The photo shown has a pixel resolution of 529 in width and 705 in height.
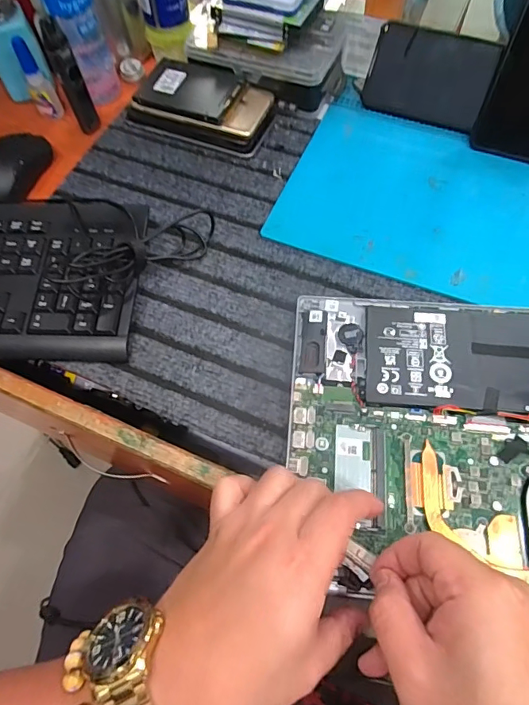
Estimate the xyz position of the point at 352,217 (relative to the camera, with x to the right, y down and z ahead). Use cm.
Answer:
(8.3, -12.7, 43.8)

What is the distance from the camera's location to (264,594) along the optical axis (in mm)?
233

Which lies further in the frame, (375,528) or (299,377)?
(299,377)

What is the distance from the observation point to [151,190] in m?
0.464

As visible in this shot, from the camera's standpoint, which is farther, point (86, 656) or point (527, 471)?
point (527, 471)

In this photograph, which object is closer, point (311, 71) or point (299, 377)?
point (299, 377)

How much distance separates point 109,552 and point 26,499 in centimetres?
72.1

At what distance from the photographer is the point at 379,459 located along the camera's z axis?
33.1cm

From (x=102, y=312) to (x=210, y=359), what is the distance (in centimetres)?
9.7

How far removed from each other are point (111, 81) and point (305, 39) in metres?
0.216

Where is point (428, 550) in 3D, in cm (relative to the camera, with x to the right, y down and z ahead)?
(9.3, 11.3, 26.4)

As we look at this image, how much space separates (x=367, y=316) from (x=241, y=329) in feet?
0.346

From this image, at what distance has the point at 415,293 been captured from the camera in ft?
1.316

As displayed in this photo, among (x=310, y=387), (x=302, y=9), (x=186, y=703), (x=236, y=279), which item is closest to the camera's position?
(x=186, y=703)

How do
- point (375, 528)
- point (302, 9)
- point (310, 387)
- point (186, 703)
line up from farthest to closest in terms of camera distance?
1. point (302, 9)
2. point (310, 387)
3. point (375, 528)
4. point (186, 703)

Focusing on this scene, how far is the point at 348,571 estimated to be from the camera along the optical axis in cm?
29.8

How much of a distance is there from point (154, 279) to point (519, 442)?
0.320 m

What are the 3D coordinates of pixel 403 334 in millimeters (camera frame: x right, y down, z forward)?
(110, -14, 367)

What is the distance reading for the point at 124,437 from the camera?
35.9cm

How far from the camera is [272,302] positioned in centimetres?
40.3

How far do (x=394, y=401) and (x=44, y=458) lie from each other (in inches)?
40.18

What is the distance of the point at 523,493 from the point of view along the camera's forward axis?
31.5cm

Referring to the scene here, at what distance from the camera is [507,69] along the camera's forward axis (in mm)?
421
